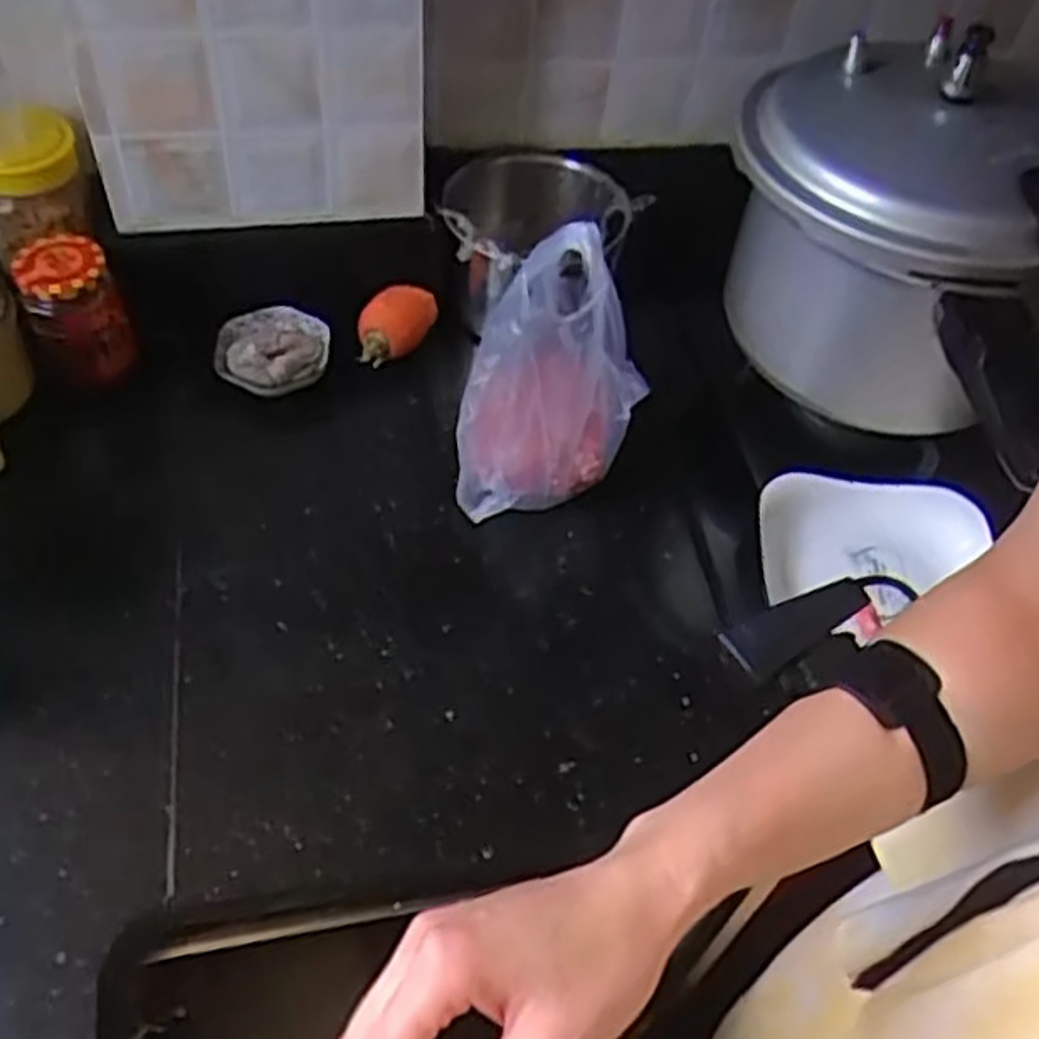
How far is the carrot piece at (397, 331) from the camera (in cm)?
85.7
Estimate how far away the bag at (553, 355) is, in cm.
71.3
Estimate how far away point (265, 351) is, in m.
0.82
